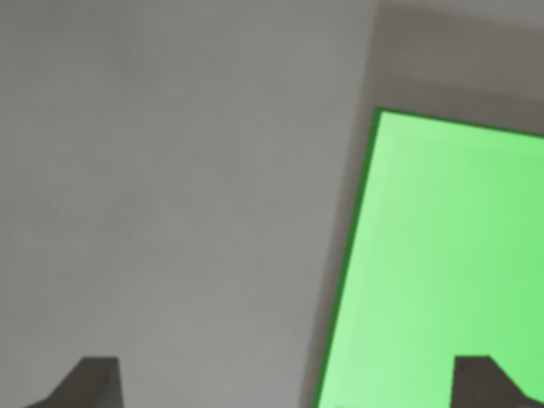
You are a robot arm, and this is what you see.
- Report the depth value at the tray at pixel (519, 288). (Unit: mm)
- 225mm
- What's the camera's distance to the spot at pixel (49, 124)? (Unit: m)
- 0.214m
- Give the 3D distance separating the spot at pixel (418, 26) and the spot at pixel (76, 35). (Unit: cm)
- 11.2cm
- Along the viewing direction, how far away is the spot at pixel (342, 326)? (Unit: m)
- 0.213m
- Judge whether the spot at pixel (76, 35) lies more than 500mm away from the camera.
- no
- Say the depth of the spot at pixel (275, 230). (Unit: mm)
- 223mm
